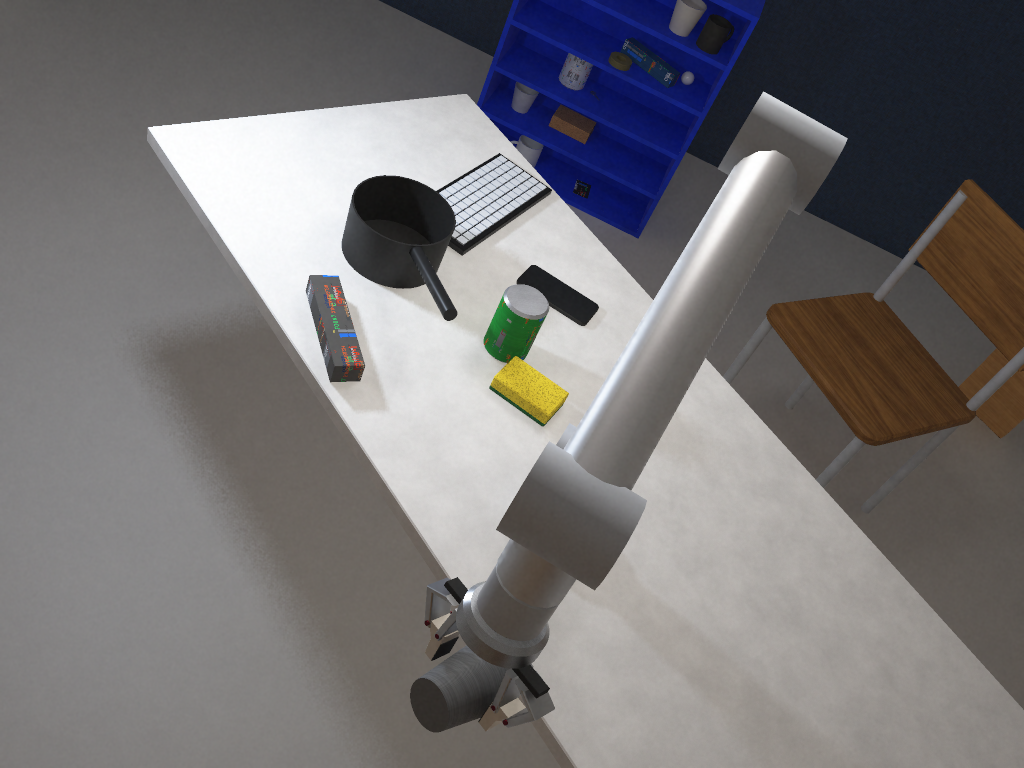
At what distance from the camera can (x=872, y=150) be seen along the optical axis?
3.52 metres

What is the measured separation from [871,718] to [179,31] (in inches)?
114.38

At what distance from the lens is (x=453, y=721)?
79.6 cm

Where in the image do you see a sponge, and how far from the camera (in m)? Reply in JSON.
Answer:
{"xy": [528, 391], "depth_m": 1.475}

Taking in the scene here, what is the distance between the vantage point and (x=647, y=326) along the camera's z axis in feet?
2.53

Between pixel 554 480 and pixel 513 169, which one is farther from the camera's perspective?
pixel 513 169

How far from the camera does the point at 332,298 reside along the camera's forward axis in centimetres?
145.9

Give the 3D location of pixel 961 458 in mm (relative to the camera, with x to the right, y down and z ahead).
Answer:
(1401, 232, 3045)

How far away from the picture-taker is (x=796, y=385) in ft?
9.89

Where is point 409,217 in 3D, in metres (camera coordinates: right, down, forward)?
(-0.175, -0.284, 1.664)

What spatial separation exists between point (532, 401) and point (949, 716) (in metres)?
0.73

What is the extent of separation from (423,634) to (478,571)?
83.5 centimetres

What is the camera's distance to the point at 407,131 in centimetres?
187.1

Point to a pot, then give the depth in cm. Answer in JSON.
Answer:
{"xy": [403, 222], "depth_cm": 167.4}

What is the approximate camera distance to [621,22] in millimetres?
3018

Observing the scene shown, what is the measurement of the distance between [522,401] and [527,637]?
730 mm

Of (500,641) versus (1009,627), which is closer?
(500,641)

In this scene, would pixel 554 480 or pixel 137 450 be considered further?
pixel 137 450

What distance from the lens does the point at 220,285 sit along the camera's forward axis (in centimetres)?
250.3
